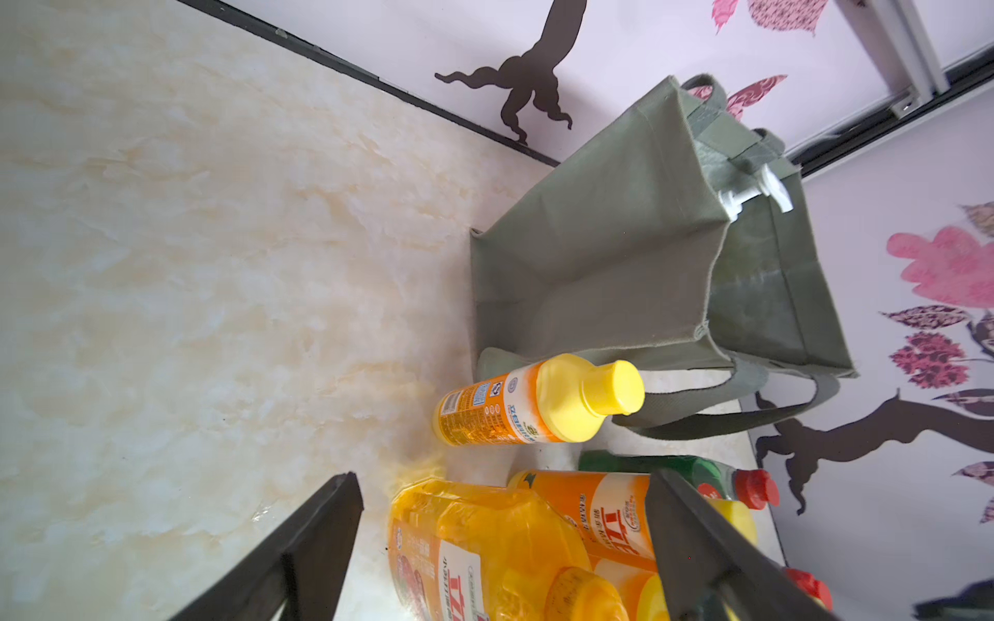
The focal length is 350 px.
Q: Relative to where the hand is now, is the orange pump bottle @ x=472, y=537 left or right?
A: That's left.
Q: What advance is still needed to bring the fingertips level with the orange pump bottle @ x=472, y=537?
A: Still 58 mm.
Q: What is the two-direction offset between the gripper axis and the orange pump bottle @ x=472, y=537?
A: It's 16 mm left and 118 mm down.
